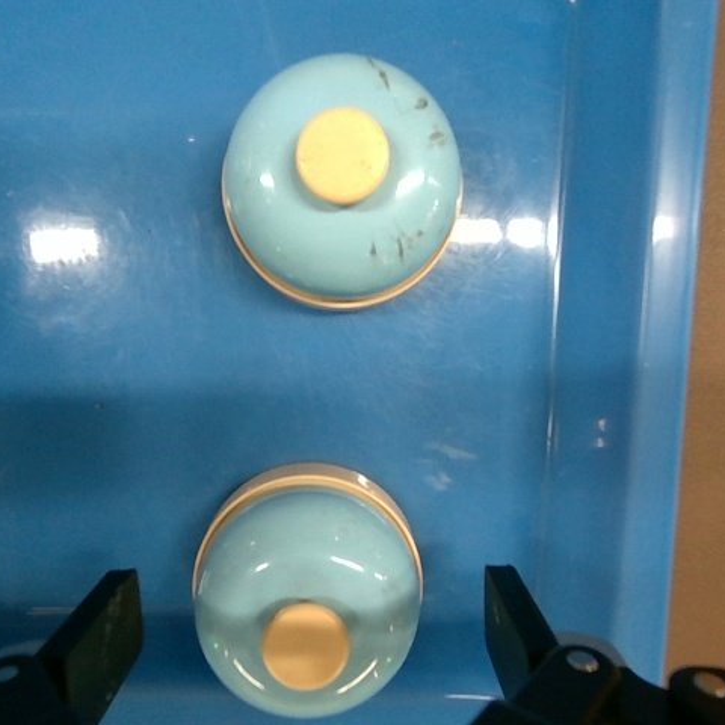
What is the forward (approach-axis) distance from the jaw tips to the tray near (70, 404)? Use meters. It's 0.010 m.
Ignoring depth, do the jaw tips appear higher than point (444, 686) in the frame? Yes.
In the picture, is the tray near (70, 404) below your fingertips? No.
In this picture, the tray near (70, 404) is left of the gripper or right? Left, I think.
